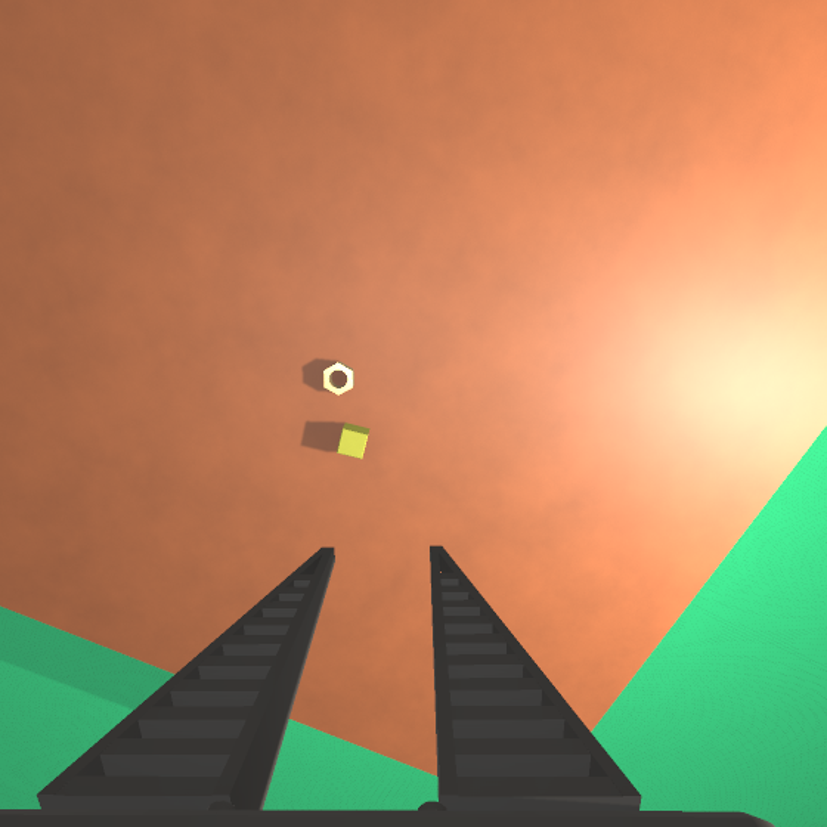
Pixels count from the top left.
How far away does the block sit from the point where this was shot? (in m)
Answer:
About 0.382m.
How far ahead of the fingertips, along the approach axis, is the nut? (in m)
Answer:
About 0.231m.
Is my end effector aligned on the block inside 0.03m? Answer yes or no.
Answer:
No.
What distance along the pointing axis separates the jaws from pixel (530, 384)? (in m)
Answer:
About 0.252m.
Would pixel (315, 545) remain out ahead of the end effector after it moves 0.32m forward? Answer yes or no.
Answer:
No.
Is the nut on the gripper's line, within 0.05m? Answer yes or no.
Answer:
No.
sideways offset pixel (530, 384) vs gripper
(in m)
Answer:
Right: 0.119m.
